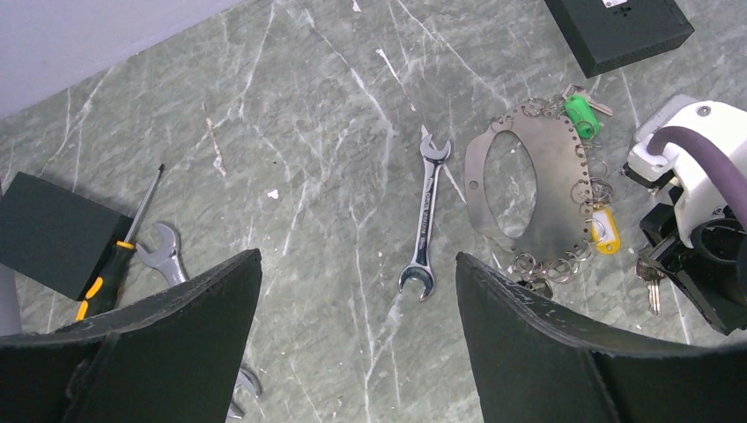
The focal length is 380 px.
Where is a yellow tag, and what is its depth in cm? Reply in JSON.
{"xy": [608, 242], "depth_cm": 35.6}
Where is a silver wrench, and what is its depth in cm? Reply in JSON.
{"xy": [418, 272], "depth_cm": 37.3}
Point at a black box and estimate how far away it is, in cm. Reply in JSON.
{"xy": [616, 35], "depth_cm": 38.2}
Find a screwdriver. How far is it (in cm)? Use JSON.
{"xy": [99, 303], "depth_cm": 39.4}
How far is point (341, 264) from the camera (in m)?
0.390
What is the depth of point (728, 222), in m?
0.220
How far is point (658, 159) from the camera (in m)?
0.207
